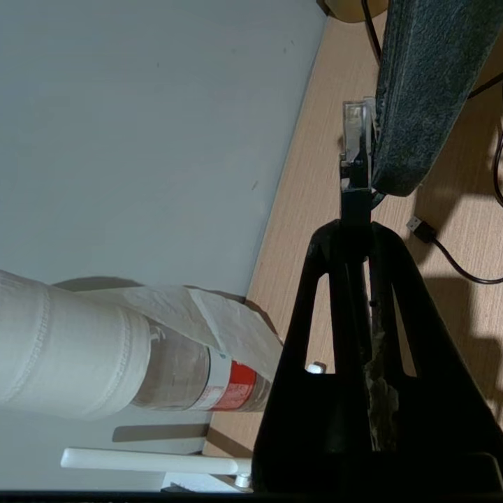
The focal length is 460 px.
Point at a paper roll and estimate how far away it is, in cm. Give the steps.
Location: (40, 350)
Opposite edges: (23, 410), (60, 289)
Apparent size = √((60 − 23)² + (410 − 289)²) = 127 px
Real size ≈ 7.3 cm
Distance from the camera = focal length × real size / apparent size = 460 × 7.3 / 127 = 26.4 cm
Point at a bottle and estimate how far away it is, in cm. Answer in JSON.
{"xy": [195, 379], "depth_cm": 36.0}
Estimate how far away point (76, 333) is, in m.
0.28
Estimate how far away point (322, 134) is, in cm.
55.9
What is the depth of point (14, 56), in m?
0.33
